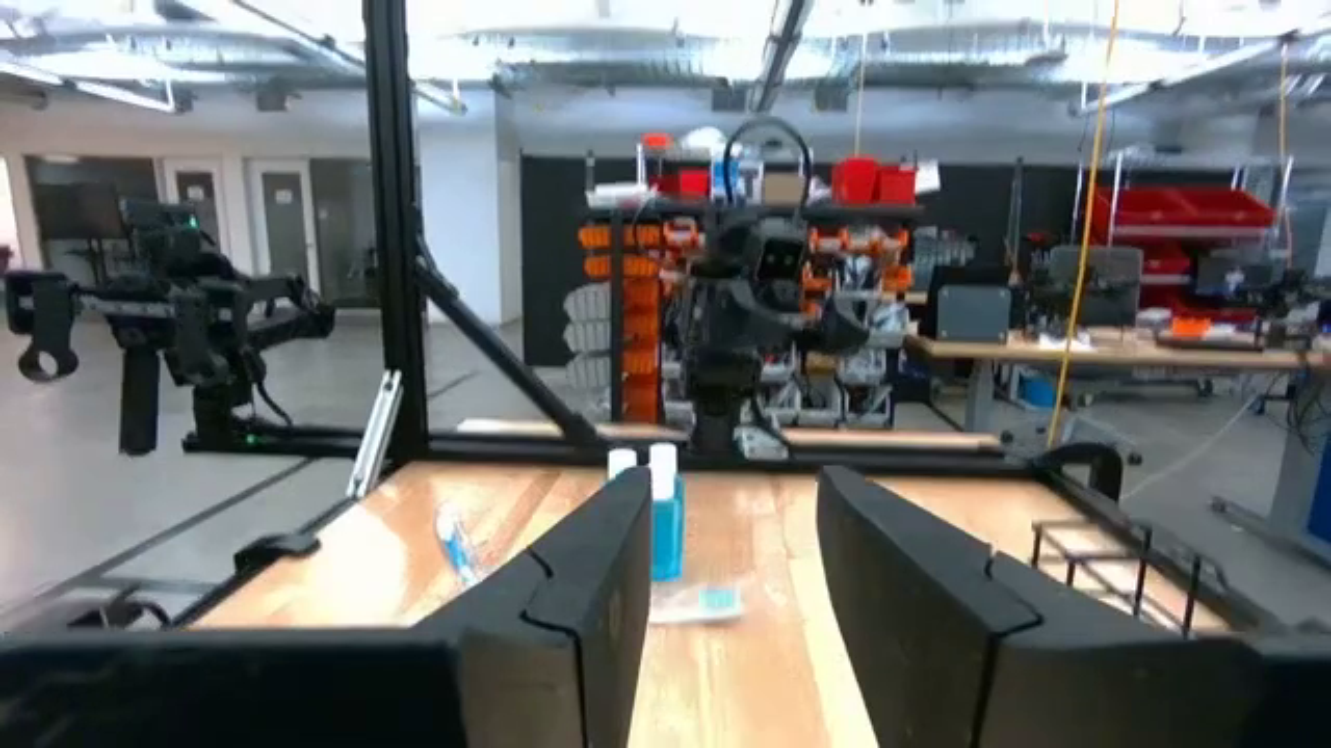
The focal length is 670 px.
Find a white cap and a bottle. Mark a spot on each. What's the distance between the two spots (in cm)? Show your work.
White cap: pixel (668, 449), depth ≈ 54.7 cm
Bottle: pixel (672, 541), depth ≈ 51.8 cm
Difference in the image plane ≈ 6.8 cm
Depth difference = 54.7 − 51.8 = 2.9 cm
Total distance = √(difference in the image plane² + depth difference²) = √(6.8² + 2.9²) = 7.4 cm
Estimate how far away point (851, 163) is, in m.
2.27
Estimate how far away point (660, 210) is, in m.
2.35
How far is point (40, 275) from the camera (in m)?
0.58
